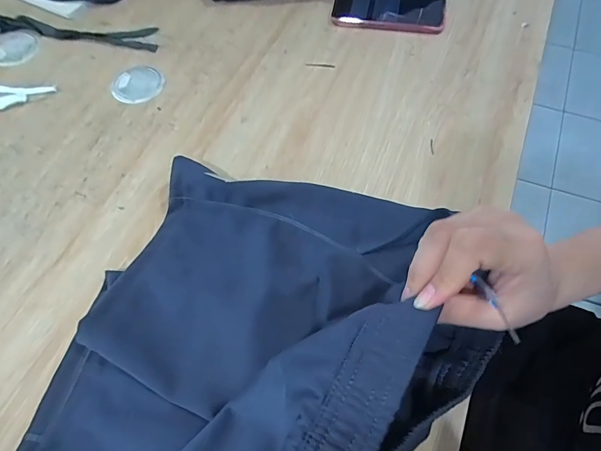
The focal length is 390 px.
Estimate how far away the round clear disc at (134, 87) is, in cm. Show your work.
Endpoints: (111, 86), (164, 86)
Real size ≈ 6.9 cm
Size in pixels = 164 - 111 = 53 px
Depth = focal length × real size / size in pixels = 390 × 6.9 / 53 = 50.8 cm
